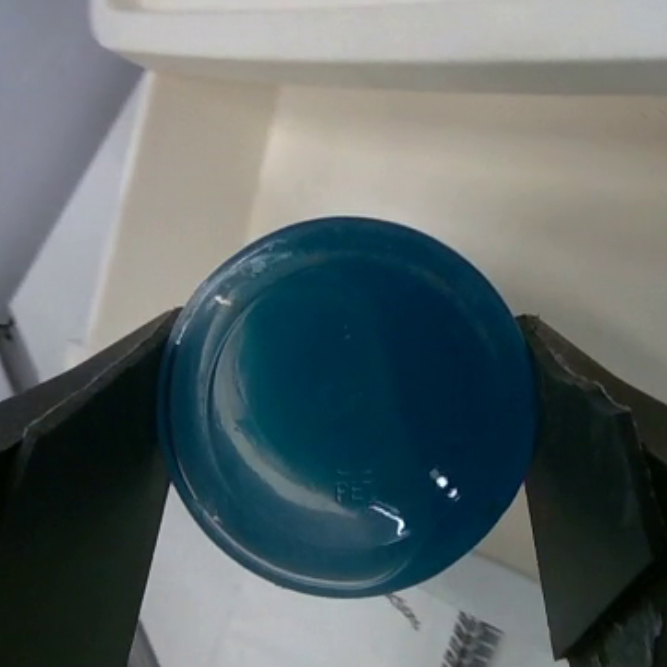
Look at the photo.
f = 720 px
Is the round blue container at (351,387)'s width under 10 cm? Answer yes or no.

Yes

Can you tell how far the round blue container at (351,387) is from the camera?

Approximately 4.6 in

